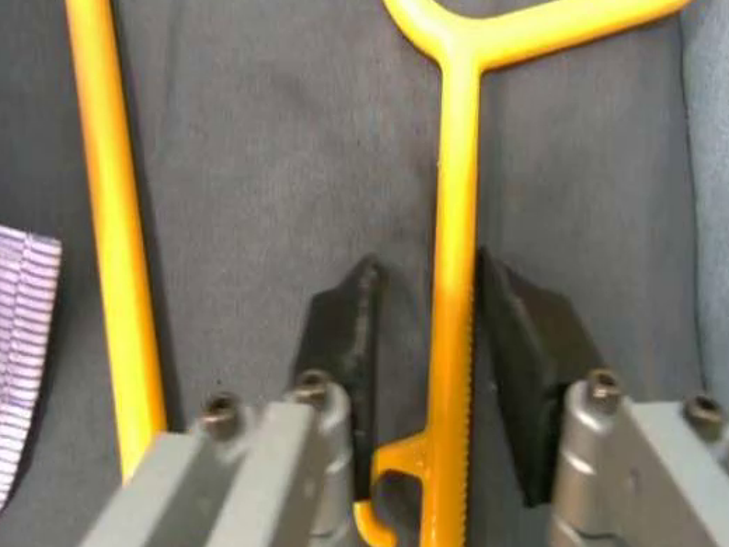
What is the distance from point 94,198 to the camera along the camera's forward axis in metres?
0.14

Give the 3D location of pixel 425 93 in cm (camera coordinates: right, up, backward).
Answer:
(2.2, 4.7, -16.2)

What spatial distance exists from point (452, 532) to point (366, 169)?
9.2cm

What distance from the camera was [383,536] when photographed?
14.6 cm

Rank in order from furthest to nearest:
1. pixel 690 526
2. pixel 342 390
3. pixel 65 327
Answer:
pixel 65 327, pixel 342 390, pixel 690 526

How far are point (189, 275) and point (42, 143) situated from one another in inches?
2.13

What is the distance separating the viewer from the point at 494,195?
6.42 inches

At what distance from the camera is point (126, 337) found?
14.1 centimetres

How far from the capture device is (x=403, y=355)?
15.7cm

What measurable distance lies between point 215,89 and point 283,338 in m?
0.07

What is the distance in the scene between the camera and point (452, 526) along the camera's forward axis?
132 mm

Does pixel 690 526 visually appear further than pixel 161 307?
No

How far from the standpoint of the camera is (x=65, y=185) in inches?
5.86

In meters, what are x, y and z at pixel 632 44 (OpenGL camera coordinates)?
(0.100, 0.064, -0.167)

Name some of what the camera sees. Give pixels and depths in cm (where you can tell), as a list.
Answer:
- hanger [456,169]
- seat cushion [251,140]: 15.5 cm

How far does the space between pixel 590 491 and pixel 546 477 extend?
1.2 cm

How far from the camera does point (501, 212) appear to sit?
0.16 m

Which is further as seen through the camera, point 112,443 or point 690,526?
point 112,443
